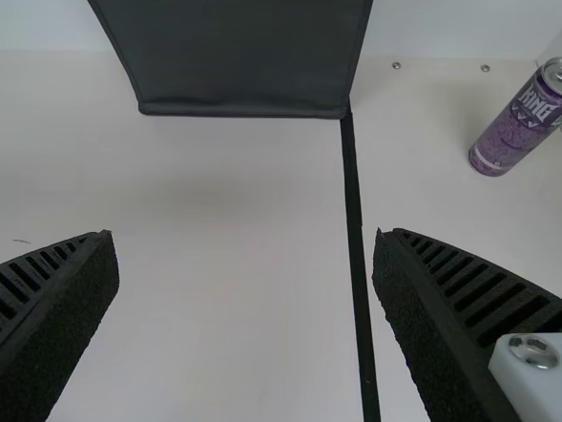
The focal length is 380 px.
I wonder if point <524, 67> is further away from the camera than point <255, 246>.
=> yes
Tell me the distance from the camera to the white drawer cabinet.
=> I can't find the white drawer cabinet in this picture.
camera to point <283, 109> distance pls
=> The camera is separated from point <283, 109> by 533 millimetres.
Locate the upright purple can with one point.
=> <528, 120>
